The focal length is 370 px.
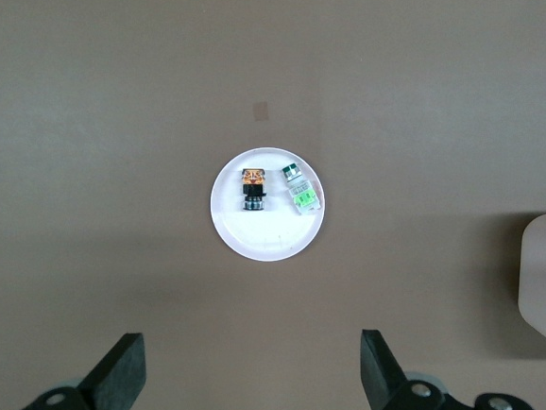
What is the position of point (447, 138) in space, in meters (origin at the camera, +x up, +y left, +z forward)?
(0.109, -0.285, 0.591)

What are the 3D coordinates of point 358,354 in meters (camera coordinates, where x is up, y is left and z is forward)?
(-0.258, -0.148, 0.629)

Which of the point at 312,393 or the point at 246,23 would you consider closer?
the point at 246,23

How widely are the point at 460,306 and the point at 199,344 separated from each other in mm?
451

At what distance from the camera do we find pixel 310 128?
59.4 cm

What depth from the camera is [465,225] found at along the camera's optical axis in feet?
1.983

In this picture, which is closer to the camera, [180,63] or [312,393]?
[180,63]

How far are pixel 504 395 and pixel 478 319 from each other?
2.012 ft

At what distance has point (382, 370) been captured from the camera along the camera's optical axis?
117 mm

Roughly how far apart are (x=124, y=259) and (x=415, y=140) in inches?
20.60

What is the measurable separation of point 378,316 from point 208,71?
497 mm

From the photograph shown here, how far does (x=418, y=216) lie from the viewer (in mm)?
605

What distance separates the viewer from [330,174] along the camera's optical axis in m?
0.601

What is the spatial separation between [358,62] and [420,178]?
213 mm

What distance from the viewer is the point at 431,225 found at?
606 mm

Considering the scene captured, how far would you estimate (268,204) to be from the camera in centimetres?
60.5

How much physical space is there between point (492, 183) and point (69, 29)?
73.5 cm

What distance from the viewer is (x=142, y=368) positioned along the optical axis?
15.1 centimetres

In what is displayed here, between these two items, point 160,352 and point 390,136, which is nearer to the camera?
point 390,136

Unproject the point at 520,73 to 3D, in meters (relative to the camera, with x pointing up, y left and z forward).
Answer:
(0.213, -0.401, 0.579)

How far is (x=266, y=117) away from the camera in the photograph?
594 mm
